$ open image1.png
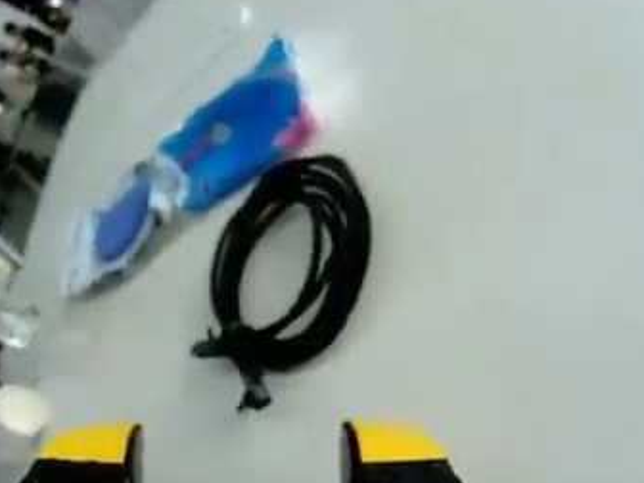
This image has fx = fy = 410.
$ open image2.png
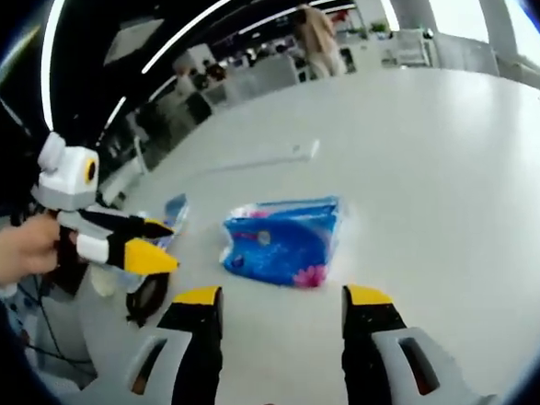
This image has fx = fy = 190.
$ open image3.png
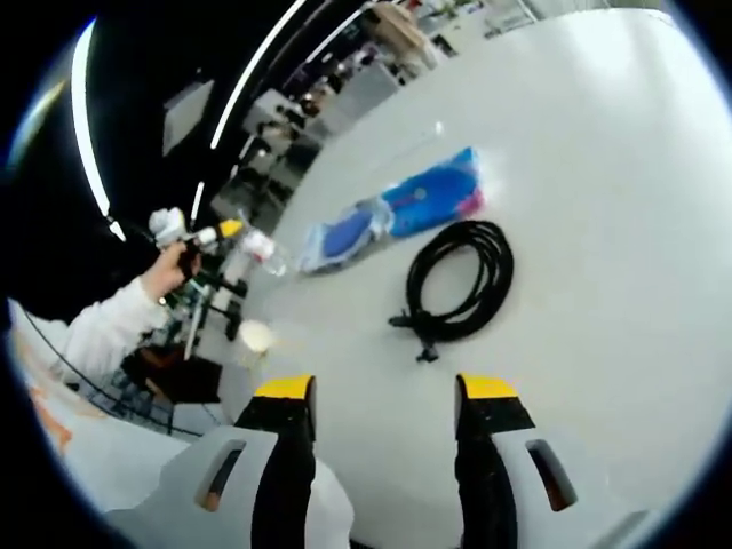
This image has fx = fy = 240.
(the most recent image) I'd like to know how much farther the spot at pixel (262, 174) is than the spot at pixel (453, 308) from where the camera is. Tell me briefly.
The spot at pixel (262, 174) is farther by 3.519m.
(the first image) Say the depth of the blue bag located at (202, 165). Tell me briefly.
0.288m or so.
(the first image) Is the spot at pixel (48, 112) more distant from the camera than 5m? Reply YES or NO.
NO
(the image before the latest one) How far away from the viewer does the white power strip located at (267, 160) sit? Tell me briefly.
Around 0.367m.
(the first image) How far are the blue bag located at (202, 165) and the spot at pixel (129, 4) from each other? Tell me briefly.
Around 0.971m.
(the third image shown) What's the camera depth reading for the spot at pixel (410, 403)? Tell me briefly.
Its depth is about 0.177m.
